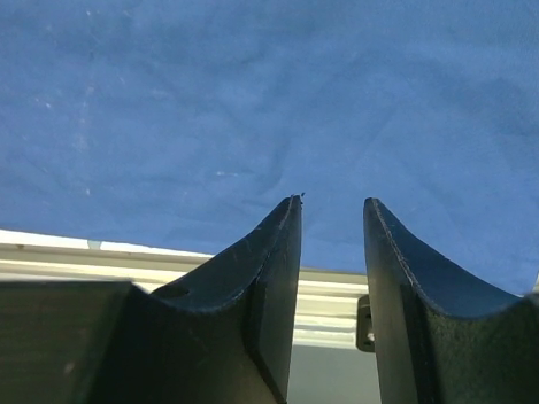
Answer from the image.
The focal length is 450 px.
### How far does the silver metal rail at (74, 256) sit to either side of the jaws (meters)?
It's 0.205 meters to the left.

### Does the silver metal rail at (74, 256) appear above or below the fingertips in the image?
In the image, the silver metal rail at (74, 256) is below the fingertips.

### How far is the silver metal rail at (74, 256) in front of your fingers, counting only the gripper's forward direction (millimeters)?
81 millimeters ahead.

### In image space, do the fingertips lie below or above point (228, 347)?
The fingertips appear above point (228, 347) in the photo.

